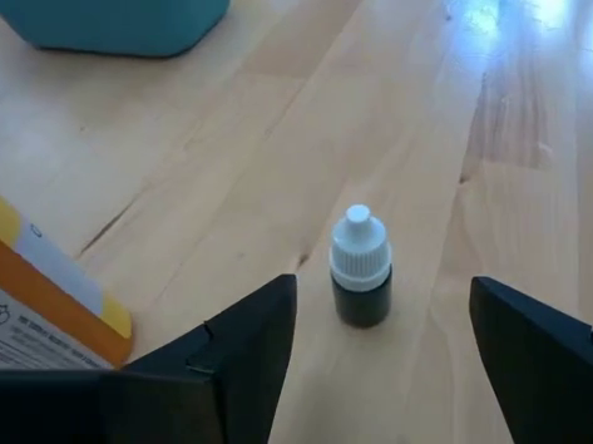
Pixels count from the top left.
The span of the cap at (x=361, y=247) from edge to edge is 1.6 centimeters.
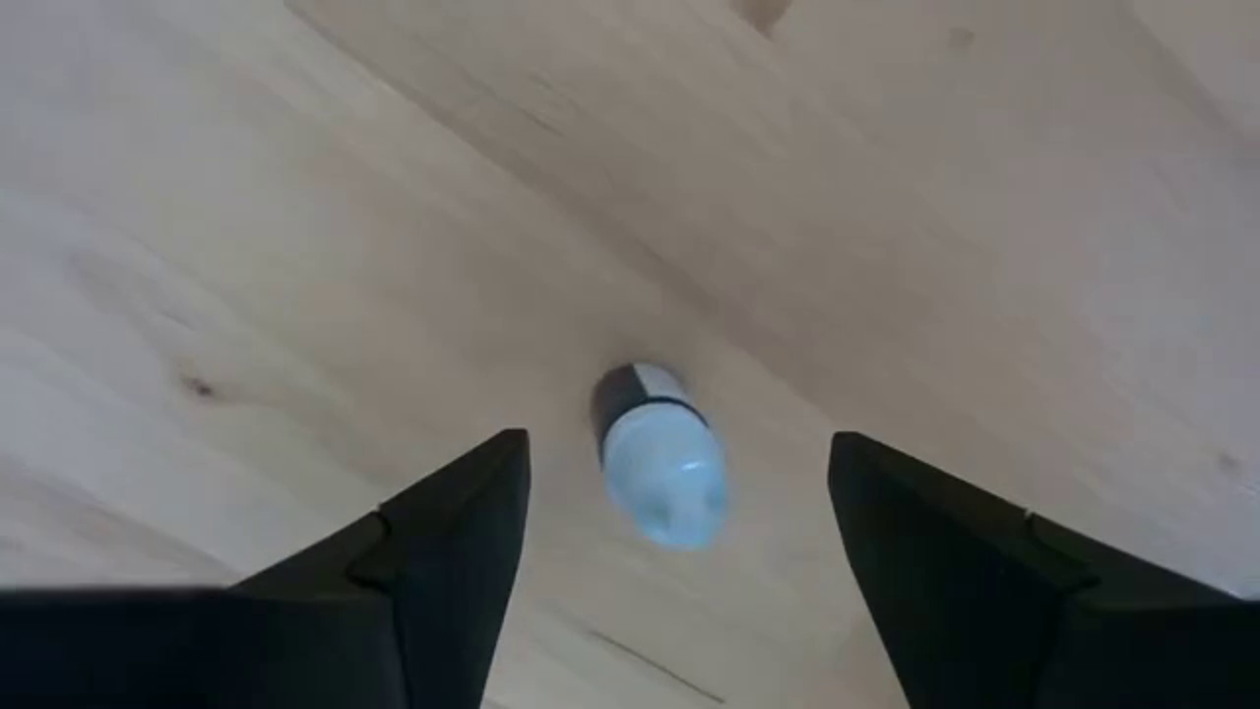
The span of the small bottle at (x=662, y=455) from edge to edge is 1.8 centimeters.
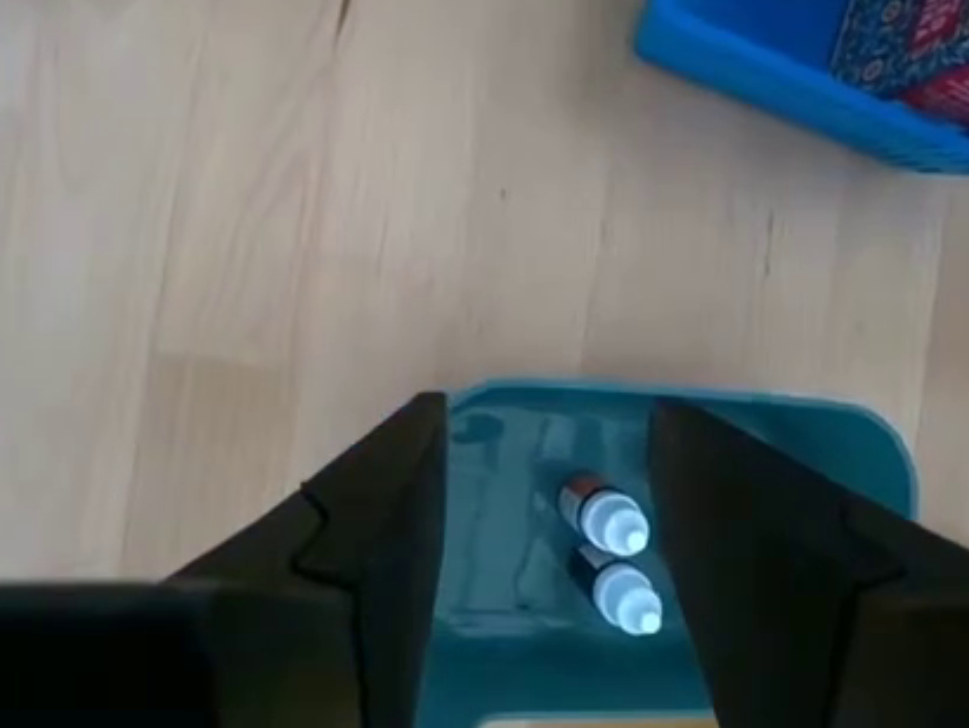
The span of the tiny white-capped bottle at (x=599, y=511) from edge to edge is 1.8 centimeters.
